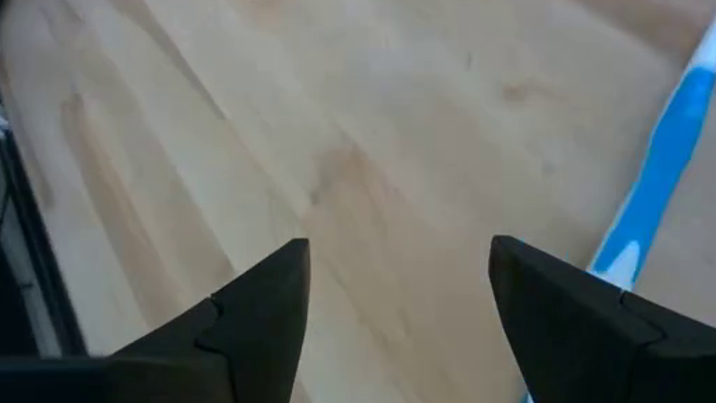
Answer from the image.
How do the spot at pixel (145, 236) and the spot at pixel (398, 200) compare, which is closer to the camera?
spot at pixel (398, 200)
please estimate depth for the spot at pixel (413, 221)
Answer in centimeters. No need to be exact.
17
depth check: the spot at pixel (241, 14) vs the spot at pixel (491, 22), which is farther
spot at pixel (241, 14)
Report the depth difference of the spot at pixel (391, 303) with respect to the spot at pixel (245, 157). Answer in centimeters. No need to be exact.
-5
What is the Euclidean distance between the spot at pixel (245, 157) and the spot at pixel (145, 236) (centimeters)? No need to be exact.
9
